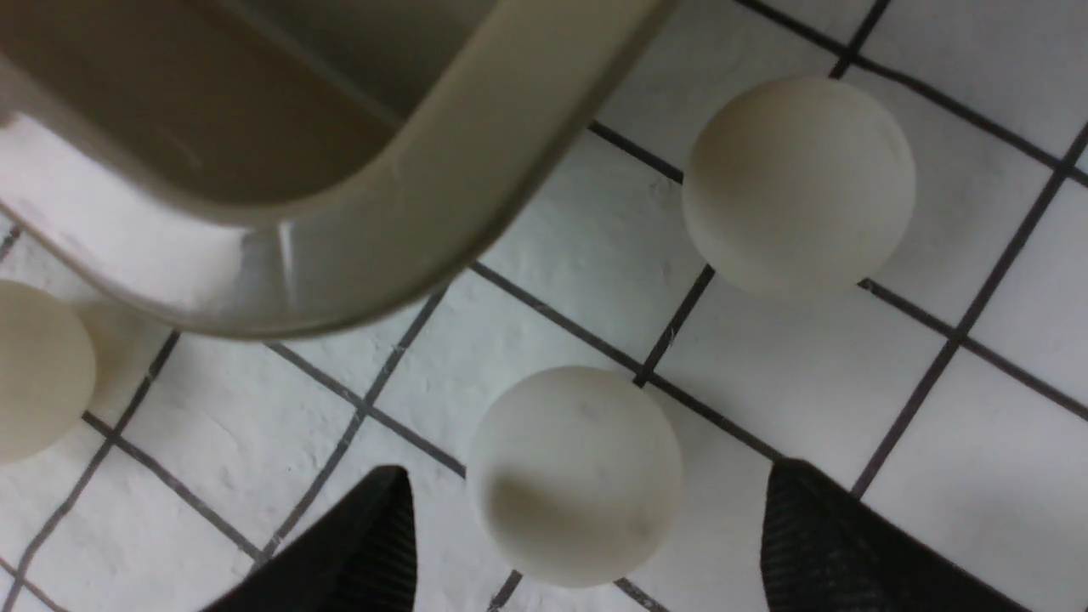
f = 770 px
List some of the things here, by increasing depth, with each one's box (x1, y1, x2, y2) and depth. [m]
1. white ball: [683, 77, 915, 298], 0.132 m
2. white ball: [0, 280, 96, 464], 0.156 m

